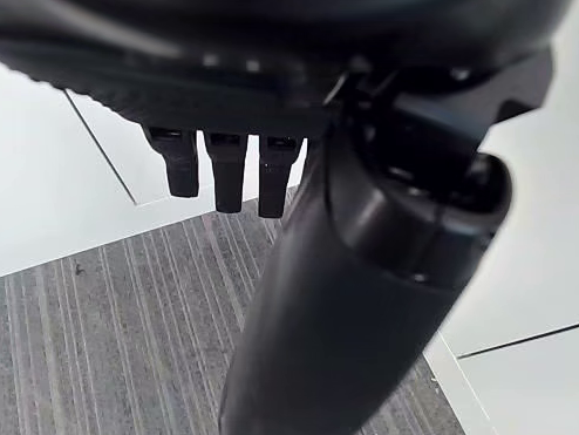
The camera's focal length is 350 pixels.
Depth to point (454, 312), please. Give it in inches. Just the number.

19.6

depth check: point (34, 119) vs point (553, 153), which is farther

point (34, 119)

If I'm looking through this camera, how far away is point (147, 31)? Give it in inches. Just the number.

1.7

